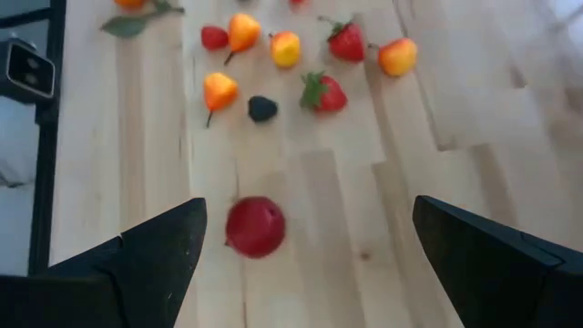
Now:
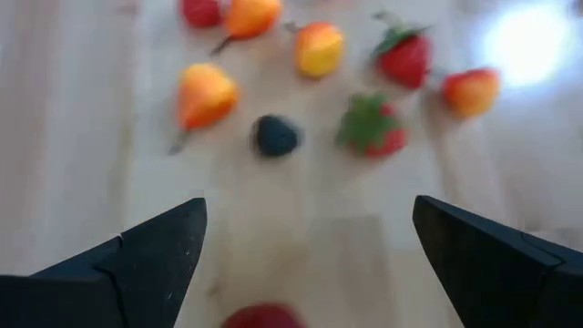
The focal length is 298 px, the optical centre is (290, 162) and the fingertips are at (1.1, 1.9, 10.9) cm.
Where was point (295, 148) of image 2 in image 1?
[276, 114]
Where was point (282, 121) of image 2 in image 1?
[263, 99]
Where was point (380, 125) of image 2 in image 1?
[319, 91]
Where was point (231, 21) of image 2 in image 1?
[231, 41]
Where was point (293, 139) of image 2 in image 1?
[274, 109]
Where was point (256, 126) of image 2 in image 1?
[248, 104]
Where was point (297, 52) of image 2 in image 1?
[272, 53]
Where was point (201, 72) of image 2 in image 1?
[214, 78]
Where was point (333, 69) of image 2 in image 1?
[299, 59]
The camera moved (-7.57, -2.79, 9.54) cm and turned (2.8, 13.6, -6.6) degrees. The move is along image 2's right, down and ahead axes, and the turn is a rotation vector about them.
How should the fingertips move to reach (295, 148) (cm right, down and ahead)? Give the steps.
Match in image 1: (276, 114)
Lens distortion: small
Without the rotation = (276, 114) rotated by (-2.8, -13.6, 6.6) degrees = (208, 122)
Disparity in x = 208 − 295 = -87 px
Pixels from centre = 208 − 290 = -82 px
Depth = (focal length × move right − pixels from centre × move ahead) / disparity = (298 × (-7.57) − (-82) × 9.54) / (-87) = (-2255.86 − (-782.28)) / (-87) = -1473.58 / (-87) = 16.9 cm
Right of the camera = (x − centre x) × depth / focal length = (295 − 290) × 16.9 / 298 = 0.3 cm
Down from the camera = (y − centre y) × depth / focal length = (148 − 162) × 16.9 / 298 = -0.8 cm
From the fingertips = (right, down, depth) − fingertips = (0.3, -0.8, 16.9) − (1.1, 1.9, 10.9) = (-0.8, -2.7, 6.0) cm
Between the fingers? no
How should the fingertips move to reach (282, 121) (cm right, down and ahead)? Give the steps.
Match in image 1: (263, 99)
Lens distortion: small
Without the rotation = (263, 99) rotated by (-2.8, -13.6, 6.6) degrees = (197, 104)
Disparity in x = 197 − 282 = -85 px
Pixels from centre = 197 − 290 = -93 px
Depth = (focal length × move right − pixels from centre × move ahead) / disparity = (298 × (-7.57) − (-93) × 9.54) / (-85) = (-2255.86 − (-887.22)) / (-85) = -1368.64 / (-85) = 16.1 cm
Right of the camera = (x − centre x) × depth / focal length = (282 − 290) × 16.1 / 298 = -0.4 cm
Down from the camera = (y − centre y) × depth / focal length = (121 − 162) × 16.1 / 298 = -2.2 cm
From the fingertips = (right, down, depth) − fingertips = (-0.4, -2.2, 16.1) − (1.1, 1.9, 10.9) = (-1.5, -4.1, 5.2) cm
Between the fingers? no
